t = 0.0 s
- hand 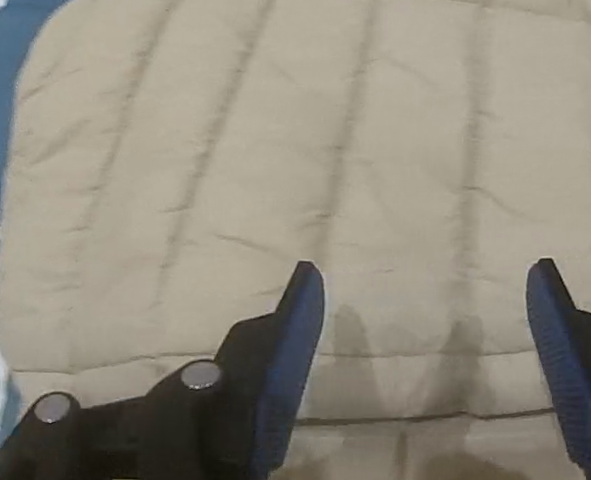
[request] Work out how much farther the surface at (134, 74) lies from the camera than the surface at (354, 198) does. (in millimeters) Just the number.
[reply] 35
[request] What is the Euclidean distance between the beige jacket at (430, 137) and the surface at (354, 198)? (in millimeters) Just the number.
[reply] 40
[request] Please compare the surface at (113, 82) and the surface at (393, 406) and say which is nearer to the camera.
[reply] surface at (393, 406)
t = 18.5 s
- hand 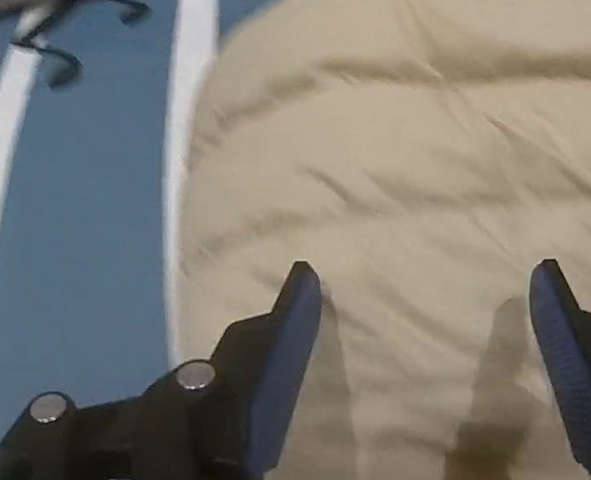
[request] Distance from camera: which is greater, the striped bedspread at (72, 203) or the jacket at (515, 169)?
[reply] striped bedspread
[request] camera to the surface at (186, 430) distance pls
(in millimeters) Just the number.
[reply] 74
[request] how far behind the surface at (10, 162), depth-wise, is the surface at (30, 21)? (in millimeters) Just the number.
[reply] 60
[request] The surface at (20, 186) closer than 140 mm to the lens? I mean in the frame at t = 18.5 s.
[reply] Nope.
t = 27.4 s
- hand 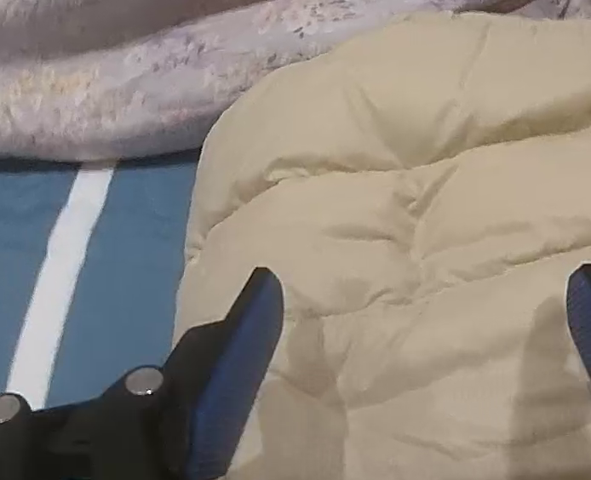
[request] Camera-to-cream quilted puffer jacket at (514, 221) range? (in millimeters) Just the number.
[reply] 148
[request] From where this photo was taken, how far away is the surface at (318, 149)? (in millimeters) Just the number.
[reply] 175
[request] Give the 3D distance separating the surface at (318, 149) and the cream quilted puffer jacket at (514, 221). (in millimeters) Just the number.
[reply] 69
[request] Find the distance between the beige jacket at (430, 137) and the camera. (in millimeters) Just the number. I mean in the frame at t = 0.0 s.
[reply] 198
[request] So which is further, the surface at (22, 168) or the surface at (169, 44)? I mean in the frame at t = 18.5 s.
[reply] surface at (169, 44)
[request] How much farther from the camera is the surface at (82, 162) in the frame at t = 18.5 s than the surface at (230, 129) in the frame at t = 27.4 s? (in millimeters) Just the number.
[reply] 77
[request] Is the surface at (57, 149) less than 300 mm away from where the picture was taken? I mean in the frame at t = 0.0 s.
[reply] Yep.
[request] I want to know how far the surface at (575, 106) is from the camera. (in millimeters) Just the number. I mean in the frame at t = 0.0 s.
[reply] 197
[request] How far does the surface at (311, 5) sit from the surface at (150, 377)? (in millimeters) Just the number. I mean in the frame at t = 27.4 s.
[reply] 220
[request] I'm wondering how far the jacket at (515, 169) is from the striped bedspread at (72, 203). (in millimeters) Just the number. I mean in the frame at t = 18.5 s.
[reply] 228
